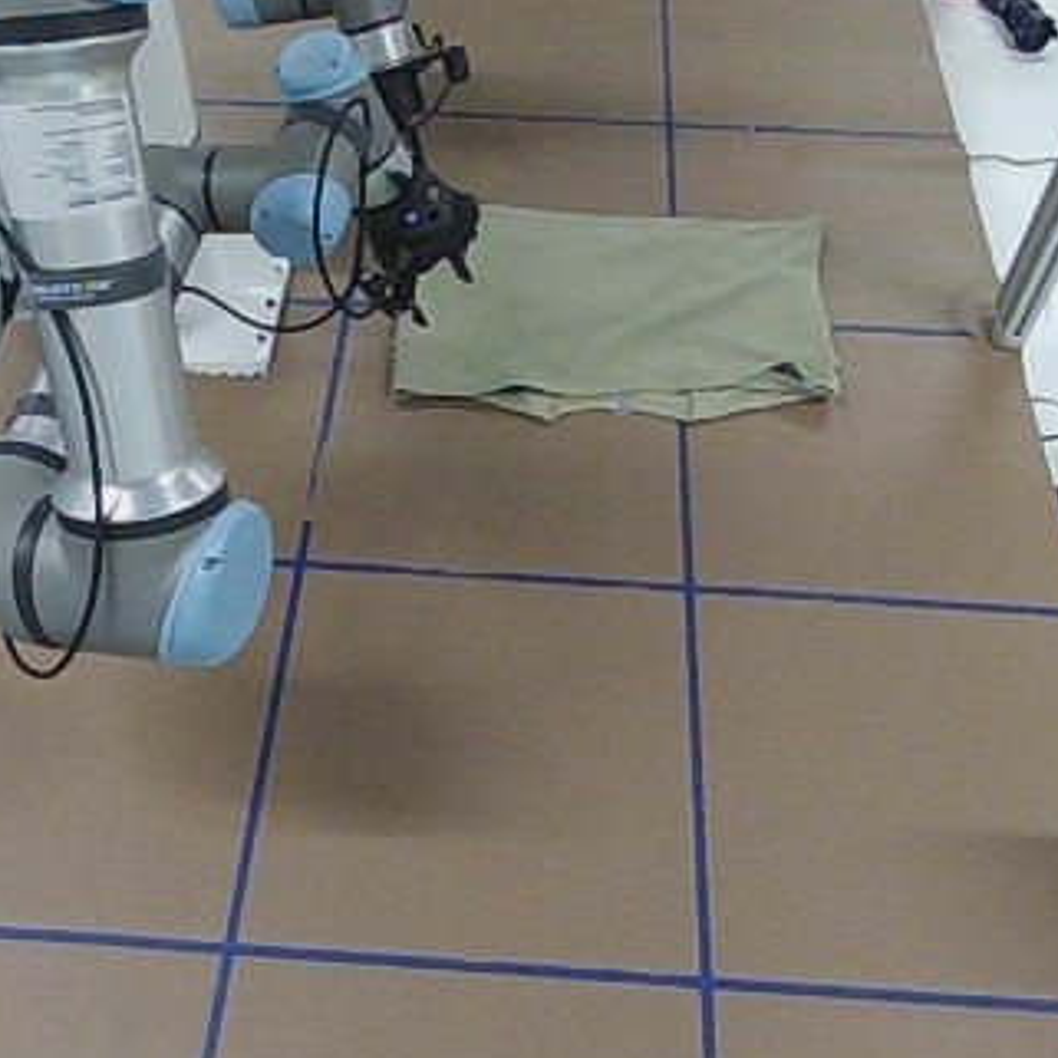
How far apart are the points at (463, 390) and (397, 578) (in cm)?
26.8
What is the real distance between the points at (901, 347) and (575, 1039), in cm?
90.9
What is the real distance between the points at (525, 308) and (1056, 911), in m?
0.860
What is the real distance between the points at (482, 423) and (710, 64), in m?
0.799
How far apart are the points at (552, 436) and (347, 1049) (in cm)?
68.9
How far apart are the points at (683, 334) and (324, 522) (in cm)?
49.6
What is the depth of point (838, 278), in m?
1.513
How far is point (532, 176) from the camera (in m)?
1.626
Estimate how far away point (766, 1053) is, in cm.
97.0
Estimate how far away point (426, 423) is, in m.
1.360
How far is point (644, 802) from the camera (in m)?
1.092
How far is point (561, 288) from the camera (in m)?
1.476
